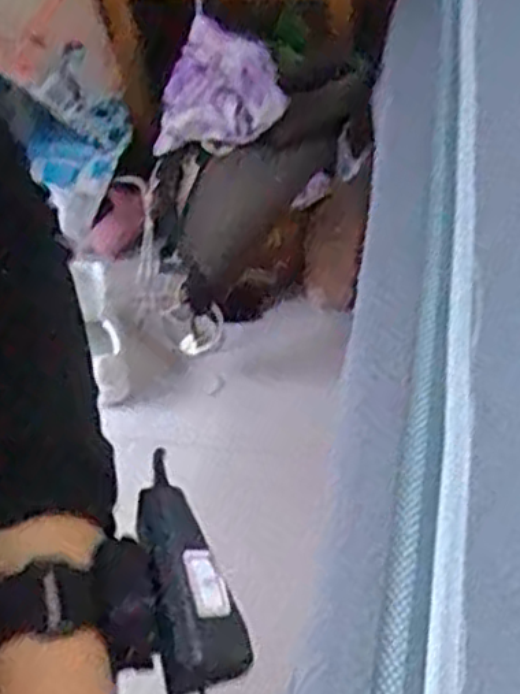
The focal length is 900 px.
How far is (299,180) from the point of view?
1783mm

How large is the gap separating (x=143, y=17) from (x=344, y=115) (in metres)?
0.437

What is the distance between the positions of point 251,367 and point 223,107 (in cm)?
51.3

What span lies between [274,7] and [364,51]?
24.1 cm

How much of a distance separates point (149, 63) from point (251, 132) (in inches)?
11.08

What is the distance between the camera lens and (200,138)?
69.95 inches

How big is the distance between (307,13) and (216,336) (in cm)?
64.8

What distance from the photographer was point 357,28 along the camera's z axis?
168.2 centimetres

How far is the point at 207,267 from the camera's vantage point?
6.106 ft

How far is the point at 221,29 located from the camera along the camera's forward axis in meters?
1.722

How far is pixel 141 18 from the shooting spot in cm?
177.3

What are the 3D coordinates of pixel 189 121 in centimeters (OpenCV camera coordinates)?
(-13.9, -44.5, 178.9)

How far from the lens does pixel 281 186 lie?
1.796m

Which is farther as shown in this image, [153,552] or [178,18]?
[178,18]

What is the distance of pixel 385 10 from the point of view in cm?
162.5

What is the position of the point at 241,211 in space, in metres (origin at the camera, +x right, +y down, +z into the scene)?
(-0.037, -0.274, 1.829)

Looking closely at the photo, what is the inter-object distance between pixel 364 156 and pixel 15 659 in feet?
5.025

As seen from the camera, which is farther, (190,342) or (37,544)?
(190,342)

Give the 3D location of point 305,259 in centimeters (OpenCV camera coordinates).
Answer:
(9.2, -17.6, 181.4)

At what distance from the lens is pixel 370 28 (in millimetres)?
1663
